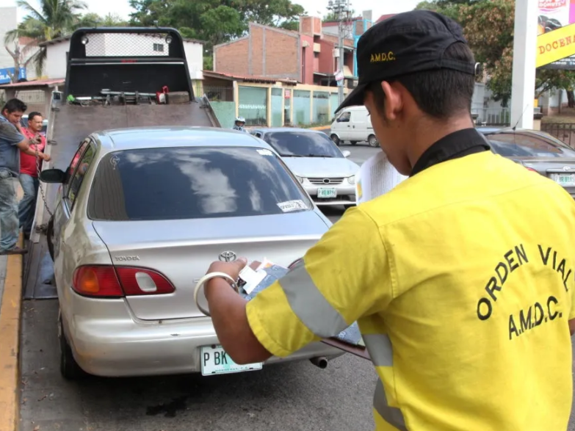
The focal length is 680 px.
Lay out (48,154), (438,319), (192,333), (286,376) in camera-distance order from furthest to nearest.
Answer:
(48,154) > (286,376) > (192,333) > (438,319)

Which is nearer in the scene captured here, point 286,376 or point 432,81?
point 432,81

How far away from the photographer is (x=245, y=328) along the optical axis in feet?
4.72

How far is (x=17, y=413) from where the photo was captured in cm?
429

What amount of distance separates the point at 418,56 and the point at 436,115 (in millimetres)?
129

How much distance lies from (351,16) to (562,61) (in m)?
30.6

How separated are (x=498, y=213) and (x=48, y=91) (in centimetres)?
3718

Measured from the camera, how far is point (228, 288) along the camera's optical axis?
5.16 feet

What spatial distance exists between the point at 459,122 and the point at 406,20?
0.25 m

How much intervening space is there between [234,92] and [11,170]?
105 ft

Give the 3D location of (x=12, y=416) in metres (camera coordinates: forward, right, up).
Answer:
(4.06, -1.65, -1.20)

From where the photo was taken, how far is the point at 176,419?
4.23 metres

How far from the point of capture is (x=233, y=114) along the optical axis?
38.1m

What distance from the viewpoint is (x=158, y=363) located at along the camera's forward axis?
12.9 feet

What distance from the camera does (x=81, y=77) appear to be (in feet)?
35.4

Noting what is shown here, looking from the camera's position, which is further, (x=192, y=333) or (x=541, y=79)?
(x=541, y=79)

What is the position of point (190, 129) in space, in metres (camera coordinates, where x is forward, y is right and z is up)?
(5.53, -0.79, 0.70)

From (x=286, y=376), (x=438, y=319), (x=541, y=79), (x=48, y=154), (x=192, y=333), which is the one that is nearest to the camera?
(x=438, y=319)

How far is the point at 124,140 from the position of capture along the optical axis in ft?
16.7

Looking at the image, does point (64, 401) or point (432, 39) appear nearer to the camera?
point (432, 39)

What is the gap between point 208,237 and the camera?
13.1 feet

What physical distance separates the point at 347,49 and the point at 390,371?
55.2 m

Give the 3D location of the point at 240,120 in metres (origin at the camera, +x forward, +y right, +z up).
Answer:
(17.41, -1.21, 2.44)
